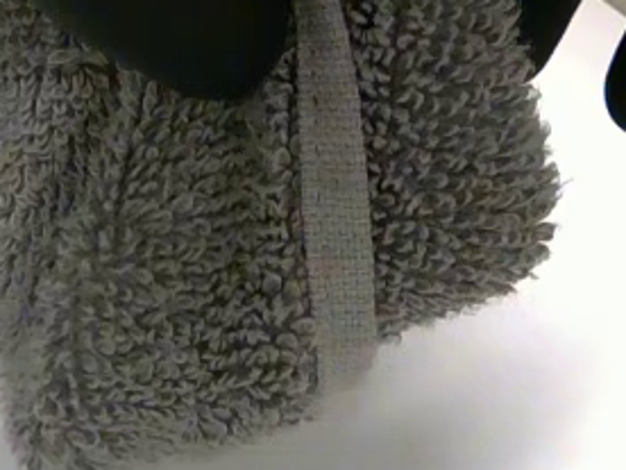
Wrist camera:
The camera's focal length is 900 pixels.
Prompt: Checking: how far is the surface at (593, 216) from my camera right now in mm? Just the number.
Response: 334

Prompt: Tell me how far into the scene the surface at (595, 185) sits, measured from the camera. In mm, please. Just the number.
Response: 357

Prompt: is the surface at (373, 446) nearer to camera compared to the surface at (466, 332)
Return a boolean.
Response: true

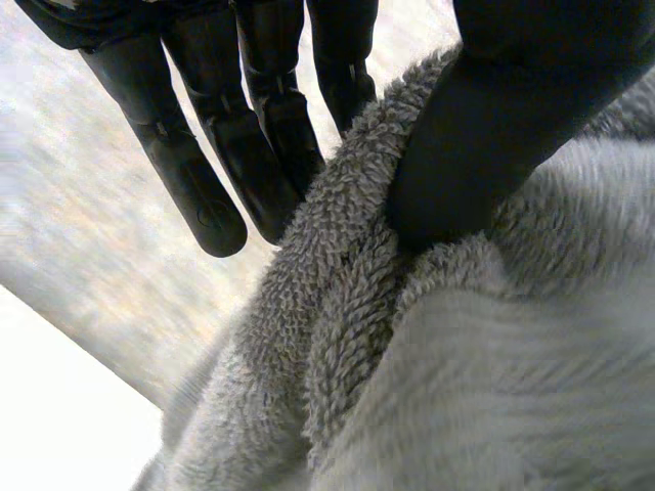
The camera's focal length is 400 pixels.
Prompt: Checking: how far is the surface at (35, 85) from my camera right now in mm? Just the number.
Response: 386

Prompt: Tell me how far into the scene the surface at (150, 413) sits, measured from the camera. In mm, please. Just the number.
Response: 402

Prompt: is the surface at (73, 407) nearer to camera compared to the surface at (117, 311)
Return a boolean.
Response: true

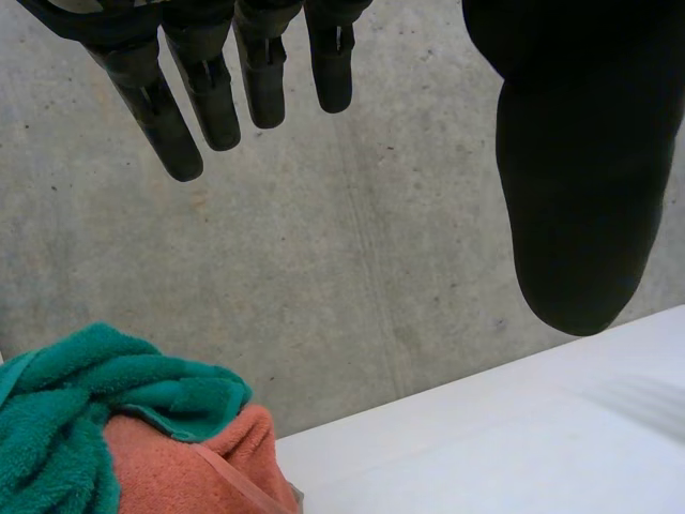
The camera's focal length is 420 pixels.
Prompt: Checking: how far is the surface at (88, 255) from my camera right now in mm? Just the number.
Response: 624

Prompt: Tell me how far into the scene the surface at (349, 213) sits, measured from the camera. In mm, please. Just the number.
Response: 704

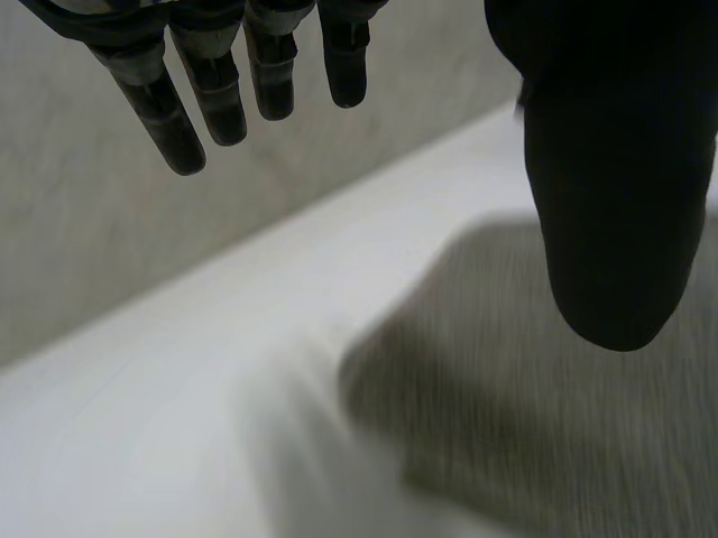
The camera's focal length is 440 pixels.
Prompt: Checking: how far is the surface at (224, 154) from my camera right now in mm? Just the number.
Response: 637

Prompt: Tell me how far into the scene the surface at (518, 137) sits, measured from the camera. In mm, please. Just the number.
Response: 622

